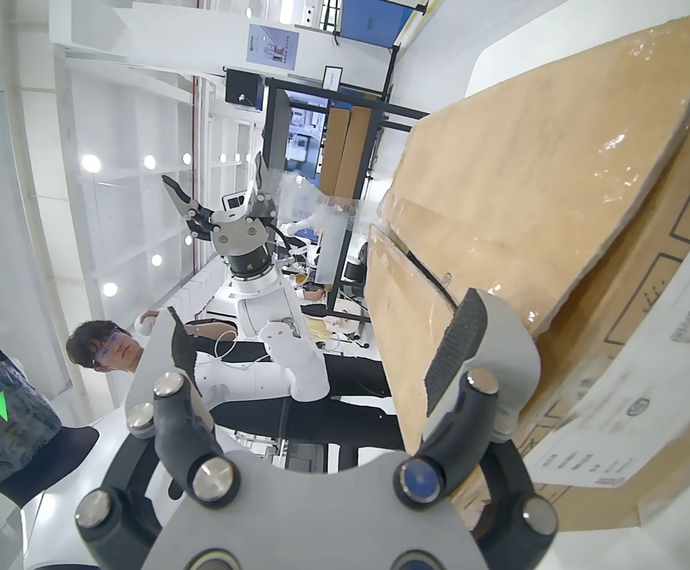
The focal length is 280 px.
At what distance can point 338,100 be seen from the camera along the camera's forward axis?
85.8 centimetres

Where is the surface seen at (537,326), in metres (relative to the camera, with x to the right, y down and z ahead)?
(0.072, 0.016, 0.106)

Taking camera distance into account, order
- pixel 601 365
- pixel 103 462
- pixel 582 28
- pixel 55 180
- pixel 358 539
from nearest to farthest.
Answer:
pixel 358 539, pixel 601 365, pixel 582 28, pixel 103 462, pixel 55 180

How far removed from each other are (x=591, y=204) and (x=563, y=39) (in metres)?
0.39

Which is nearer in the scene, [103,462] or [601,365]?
[601,365]

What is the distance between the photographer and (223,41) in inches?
134.95

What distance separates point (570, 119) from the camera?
109 mm

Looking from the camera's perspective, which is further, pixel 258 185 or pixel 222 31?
pixel 222 31

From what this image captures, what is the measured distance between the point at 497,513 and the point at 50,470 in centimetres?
57.6

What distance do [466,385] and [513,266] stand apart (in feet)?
0.23

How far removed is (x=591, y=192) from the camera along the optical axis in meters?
0.10

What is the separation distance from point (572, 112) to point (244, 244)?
32.9 centimetres

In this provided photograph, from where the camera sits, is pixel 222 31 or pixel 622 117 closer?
pixel 622 117

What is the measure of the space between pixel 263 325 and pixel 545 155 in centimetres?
40.4

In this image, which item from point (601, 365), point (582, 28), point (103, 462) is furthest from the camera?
point (103, 462)

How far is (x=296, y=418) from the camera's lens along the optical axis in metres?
0.91

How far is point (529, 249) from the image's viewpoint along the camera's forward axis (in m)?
0.12

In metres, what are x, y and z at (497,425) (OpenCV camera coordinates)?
(0.040, 0.038, 0.075)

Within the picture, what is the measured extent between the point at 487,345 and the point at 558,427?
0.259 feet

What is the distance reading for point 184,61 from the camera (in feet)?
11.36

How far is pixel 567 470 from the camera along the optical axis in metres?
0.14

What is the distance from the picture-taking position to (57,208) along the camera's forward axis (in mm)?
2914

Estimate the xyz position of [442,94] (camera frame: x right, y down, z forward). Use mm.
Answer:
(754, -1454, 2106)
